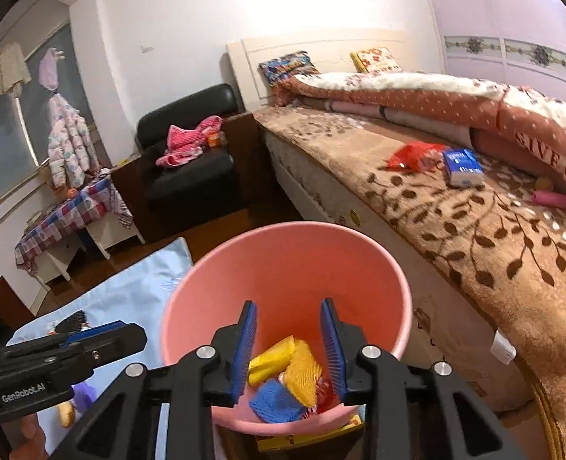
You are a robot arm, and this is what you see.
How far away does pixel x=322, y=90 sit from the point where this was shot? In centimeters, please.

96.4 cm

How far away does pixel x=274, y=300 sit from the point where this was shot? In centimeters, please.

32.4 cm

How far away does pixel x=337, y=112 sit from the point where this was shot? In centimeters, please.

90.7 cm

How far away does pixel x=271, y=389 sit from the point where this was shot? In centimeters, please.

23.2 cm

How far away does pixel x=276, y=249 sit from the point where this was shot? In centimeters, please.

29.4 cm

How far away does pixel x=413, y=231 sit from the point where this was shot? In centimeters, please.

29.1 cm

